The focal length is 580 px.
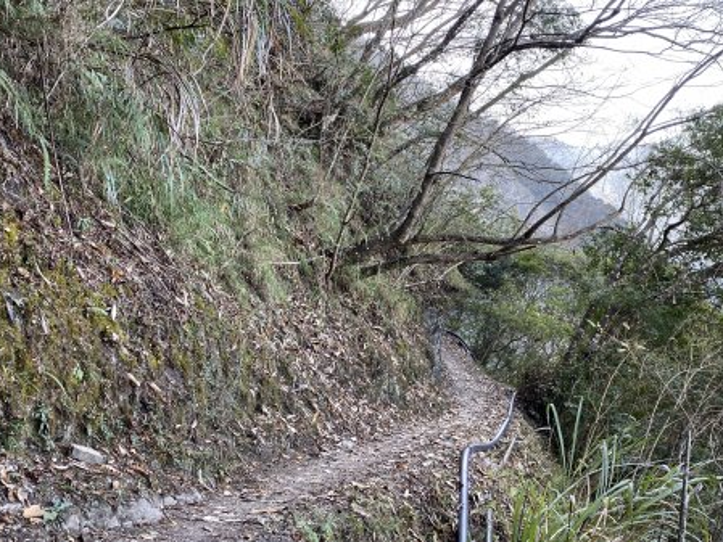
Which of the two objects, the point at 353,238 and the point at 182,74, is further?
the point at 353,238

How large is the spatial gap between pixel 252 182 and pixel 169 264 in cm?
179

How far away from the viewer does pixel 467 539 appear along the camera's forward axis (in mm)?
3522

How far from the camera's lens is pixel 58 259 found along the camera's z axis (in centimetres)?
311

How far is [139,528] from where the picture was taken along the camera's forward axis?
2626 millimetres

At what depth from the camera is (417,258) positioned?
6598 mm

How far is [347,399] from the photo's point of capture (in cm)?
538

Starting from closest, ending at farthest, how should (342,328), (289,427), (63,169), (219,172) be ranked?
(63,169) < (289,427) < (219,172) < (342,328)

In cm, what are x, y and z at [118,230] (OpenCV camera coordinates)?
(-150, -25, 375)

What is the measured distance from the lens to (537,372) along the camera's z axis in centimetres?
1073

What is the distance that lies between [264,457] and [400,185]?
497cm

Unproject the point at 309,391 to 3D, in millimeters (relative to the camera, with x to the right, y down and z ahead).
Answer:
(-418, 994, 4828)

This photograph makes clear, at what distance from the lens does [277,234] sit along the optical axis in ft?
19.9

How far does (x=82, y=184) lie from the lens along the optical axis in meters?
3.65

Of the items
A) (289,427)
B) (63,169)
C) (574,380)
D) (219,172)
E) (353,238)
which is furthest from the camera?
(574,380)

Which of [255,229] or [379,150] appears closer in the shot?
[255,229]

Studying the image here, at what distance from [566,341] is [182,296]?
333 inches

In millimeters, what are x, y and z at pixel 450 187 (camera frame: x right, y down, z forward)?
(1402, -1321, 9071)

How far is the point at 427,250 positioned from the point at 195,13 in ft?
19.0

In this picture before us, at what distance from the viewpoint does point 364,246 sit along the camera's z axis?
22.4ft

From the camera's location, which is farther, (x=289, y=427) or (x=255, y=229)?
(x=255, y=229)

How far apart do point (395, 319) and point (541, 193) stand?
2978 millimetres

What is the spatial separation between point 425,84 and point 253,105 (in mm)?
3097
